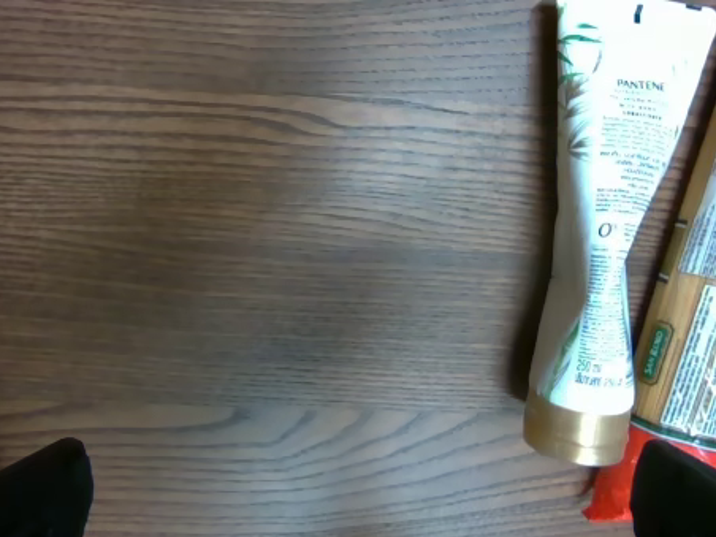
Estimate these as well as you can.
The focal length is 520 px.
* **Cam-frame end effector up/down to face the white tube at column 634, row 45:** Up.
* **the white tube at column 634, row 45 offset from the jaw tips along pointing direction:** 7 in.
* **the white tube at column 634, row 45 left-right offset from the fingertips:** Right by 5 in.
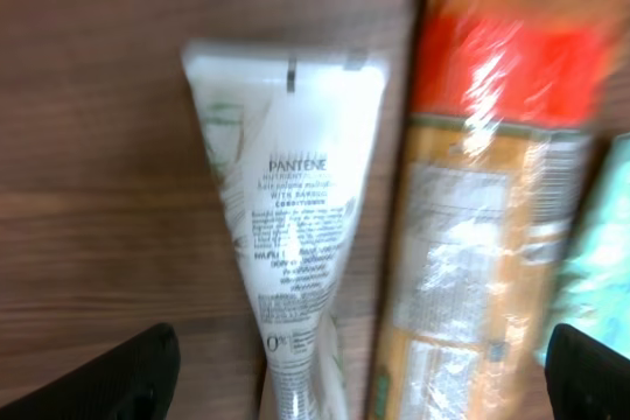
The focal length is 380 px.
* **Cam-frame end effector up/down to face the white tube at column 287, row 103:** Up.
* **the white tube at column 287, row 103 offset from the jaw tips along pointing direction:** 3 in.
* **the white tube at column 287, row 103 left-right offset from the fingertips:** Left by 1 in.
